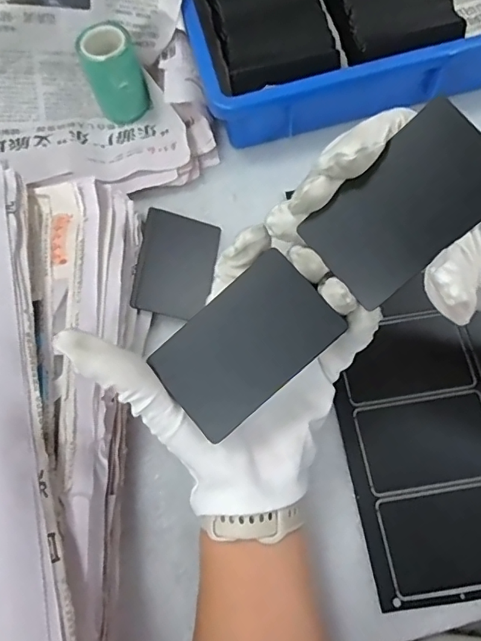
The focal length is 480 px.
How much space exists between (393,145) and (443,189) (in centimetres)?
3.0

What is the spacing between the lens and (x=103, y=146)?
415mm

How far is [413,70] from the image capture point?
1.258 feet

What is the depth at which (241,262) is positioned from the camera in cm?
24.7

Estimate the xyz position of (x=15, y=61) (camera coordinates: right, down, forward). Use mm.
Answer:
(-189, -218, 407)

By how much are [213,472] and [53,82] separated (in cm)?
36.8

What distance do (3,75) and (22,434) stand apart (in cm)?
31.4

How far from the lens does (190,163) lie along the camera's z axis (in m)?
0.401

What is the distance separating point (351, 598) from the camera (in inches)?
11.49

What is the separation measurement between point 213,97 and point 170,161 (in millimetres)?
64

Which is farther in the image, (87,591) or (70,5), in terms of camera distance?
(70,5)

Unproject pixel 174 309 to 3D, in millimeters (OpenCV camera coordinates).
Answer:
(-49, -8, 359)

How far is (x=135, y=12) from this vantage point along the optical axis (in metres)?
0.400

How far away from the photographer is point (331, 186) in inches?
8.67

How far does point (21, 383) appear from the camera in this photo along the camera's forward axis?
0.914 feet

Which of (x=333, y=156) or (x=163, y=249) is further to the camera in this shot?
(x=163, y=249)

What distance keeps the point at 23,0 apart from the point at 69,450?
35.3 cm

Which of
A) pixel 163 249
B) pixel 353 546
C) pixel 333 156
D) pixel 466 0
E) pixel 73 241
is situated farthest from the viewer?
pixel 466 0

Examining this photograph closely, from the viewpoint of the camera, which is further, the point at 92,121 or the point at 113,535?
the point at 92,121

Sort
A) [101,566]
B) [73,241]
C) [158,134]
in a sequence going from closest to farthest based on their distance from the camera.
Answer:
[101,566] → [73,241] → [158,134]

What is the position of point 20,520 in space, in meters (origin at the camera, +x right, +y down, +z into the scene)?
(-0.112, 0.101, 0.246)

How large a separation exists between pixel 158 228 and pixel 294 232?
0.172 meters

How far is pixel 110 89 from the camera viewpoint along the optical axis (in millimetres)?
394
